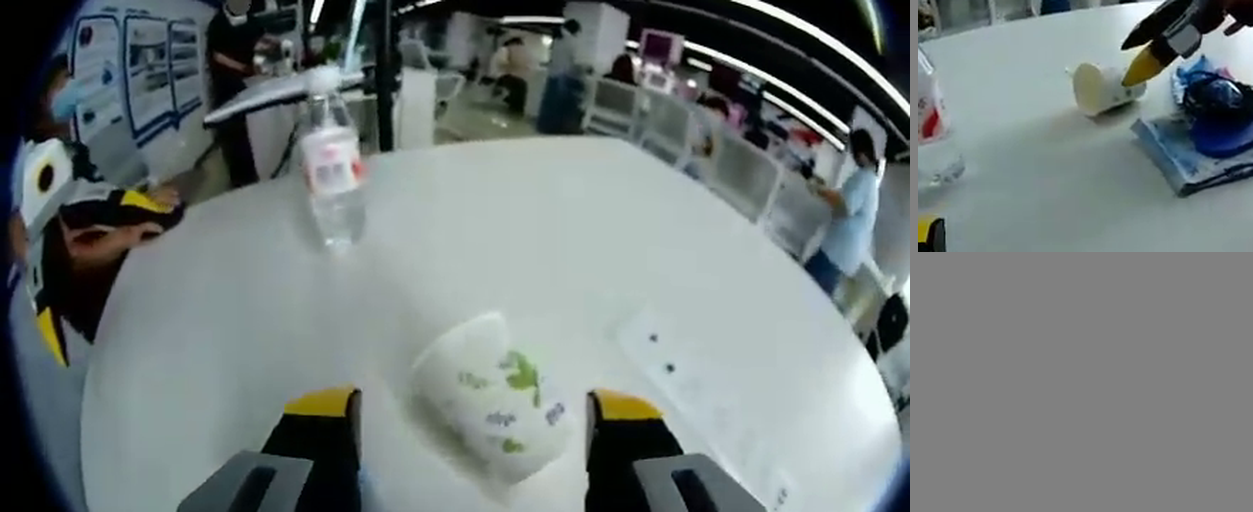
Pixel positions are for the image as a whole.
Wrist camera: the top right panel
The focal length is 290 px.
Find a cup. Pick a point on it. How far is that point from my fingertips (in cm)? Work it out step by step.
Where the fingertips would meet: pixel (1096, 208), depth ≈ 12.4 cm
Cup: pixel (1103, 89), depth ≈ 34.9 cm
Forward = object depth - fingertip depth = 34.9 - 12.4 = 22.5 cm
Right of the fingertips ≈ 0.4 cm
Down from the fingertips ≈ -5.9 cm
Straight-line distance = √(forward² + right² + down²) = √(22.5² + 0.4² + (-5.9)²) = 23.3 cm
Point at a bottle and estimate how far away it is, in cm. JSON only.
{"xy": [920, 108], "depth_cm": 22.5}
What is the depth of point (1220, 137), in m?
0.31
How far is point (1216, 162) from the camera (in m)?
0.28
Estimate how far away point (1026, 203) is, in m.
0.25
